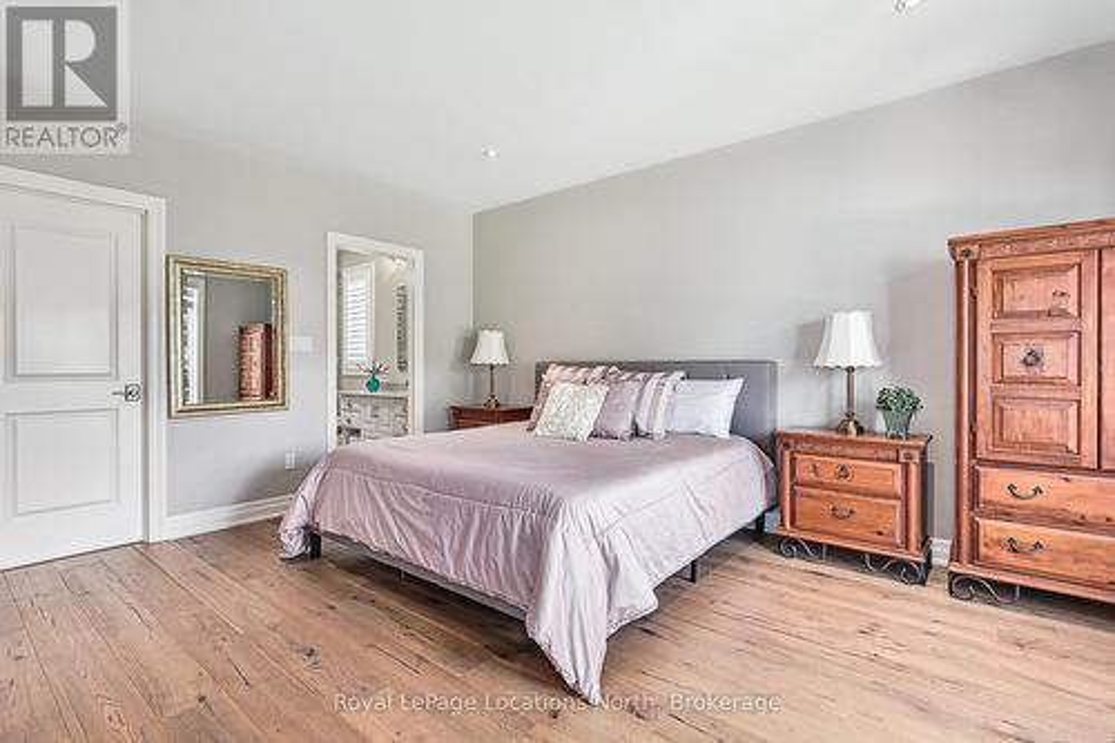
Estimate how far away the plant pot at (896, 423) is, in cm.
290.8
